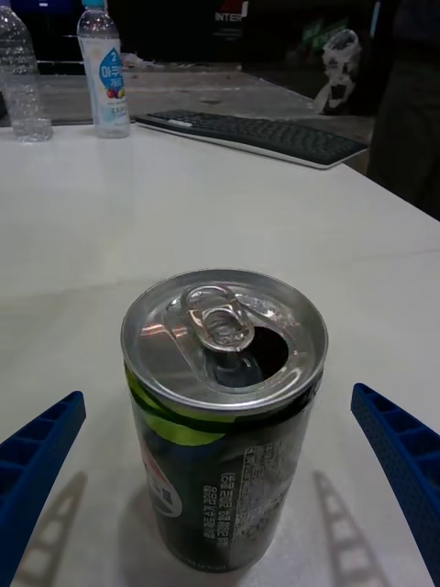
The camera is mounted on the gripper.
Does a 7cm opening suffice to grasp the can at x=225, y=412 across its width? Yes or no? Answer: Yes.
